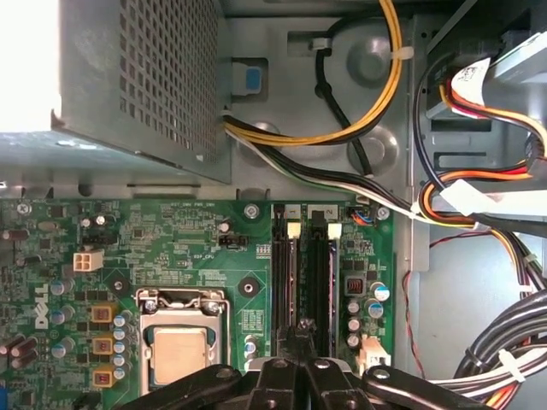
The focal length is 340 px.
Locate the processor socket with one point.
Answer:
[179, 338]

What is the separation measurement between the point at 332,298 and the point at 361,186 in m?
0.06

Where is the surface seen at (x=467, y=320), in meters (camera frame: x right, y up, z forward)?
(0.117, -0.067, 0.201)

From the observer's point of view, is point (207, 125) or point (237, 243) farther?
point (237, 243)

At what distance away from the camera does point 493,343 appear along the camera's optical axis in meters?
0.14

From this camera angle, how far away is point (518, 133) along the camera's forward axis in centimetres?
18.8

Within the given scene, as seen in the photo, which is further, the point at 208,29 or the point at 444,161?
the point at 444,161

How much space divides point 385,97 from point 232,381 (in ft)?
0.41

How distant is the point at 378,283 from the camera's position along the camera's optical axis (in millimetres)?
183

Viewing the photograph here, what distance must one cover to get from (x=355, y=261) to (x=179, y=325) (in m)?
0.10

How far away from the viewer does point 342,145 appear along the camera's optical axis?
196 mm

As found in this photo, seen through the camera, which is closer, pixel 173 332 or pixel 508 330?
pixel 508 330

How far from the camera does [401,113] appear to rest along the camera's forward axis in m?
0.20

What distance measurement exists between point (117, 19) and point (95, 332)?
182 millimetres

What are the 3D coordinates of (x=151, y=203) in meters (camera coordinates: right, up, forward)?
(-0.069, 0.003, 0.193)

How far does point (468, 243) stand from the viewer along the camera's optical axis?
198mm

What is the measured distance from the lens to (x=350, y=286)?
18.1cm

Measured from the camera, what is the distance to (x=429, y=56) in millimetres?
185
